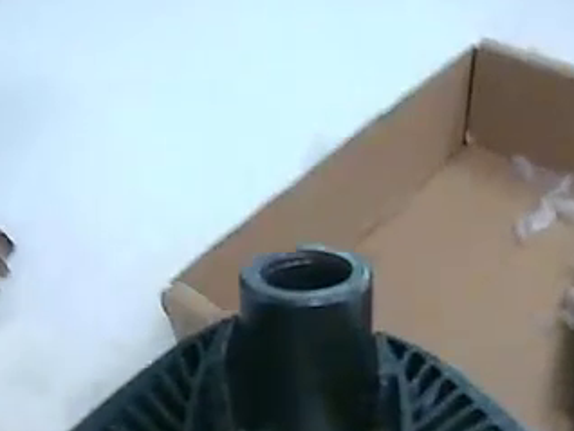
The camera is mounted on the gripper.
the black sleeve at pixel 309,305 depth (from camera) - 108 millimetres
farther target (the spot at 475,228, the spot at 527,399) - the spot at 475,228
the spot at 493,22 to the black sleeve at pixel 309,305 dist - 304 millimetres
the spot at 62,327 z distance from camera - 254 millimetres
